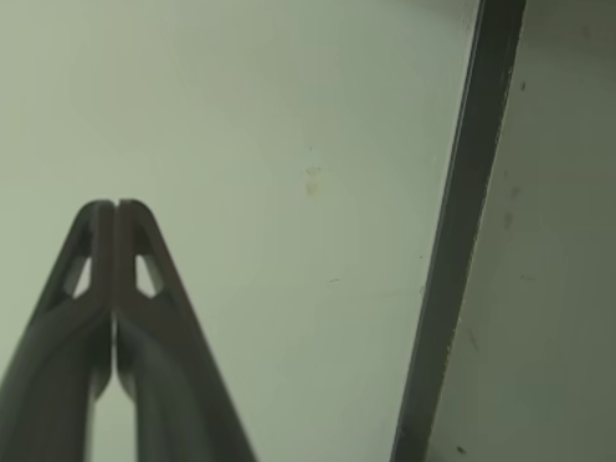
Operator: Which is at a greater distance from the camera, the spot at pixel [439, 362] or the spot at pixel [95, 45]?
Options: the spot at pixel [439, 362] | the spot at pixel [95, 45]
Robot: the spot at pixel [439, 362]
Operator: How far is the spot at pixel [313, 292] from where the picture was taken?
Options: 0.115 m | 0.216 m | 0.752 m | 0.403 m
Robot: 0.752 m
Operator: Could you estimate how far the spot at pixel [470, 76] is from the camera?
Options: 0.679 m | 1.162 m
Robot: 0.679 m
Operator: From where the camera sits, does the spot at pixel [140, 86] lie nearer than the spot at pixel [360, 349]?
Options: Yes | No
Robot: Yes
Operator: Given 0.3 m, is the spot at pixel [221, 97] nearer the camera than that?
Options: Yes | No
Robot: No
